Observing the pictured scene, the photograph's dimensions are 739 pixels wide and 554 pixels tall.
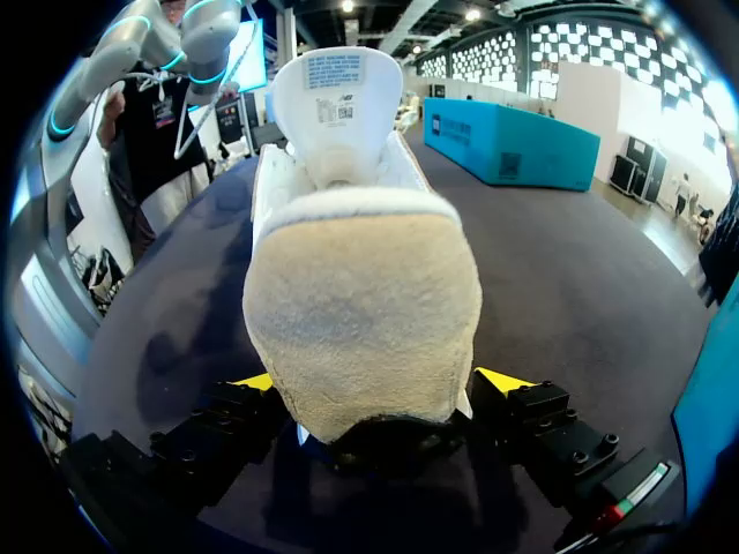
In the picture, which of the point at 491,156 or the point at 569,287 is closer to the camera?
the point at 569,287

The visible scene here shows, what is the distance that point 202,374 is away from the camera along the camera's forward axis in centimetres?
13.5

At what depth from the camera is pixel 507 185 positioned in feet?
1.18

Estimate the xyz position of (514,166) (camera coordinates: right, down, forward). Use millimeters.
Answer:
(216, -197, 333)

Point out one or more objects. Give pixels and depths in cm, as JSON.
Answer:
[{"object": "shoe", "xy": [359, 313], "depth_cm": 4.9}]

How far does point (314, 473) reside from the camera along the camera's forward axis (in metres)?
0.10

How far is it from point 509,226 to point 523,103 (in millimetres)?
7926

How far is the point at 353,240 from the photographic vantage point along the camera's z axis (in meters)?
0.04

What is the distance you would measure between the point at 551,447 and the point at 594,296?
20.5cm

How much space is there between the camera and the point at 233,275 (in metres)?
0.22

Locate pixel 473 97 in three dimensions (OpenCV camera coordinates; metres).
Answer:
(2.575, -5.450, 5.208)

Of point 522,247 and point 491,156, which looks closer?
point 522,247

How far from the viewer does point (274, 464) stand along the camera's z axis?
0.10 m

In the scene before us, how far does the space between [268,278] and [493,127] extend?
393 mm

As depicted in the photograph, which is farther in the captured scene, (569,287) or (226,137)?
(226,137)

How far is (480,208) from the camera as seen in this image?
29.4cm

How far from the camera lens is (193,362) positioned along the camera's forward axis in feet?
0.46

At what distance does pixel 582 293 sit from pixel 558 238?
0.319 ft
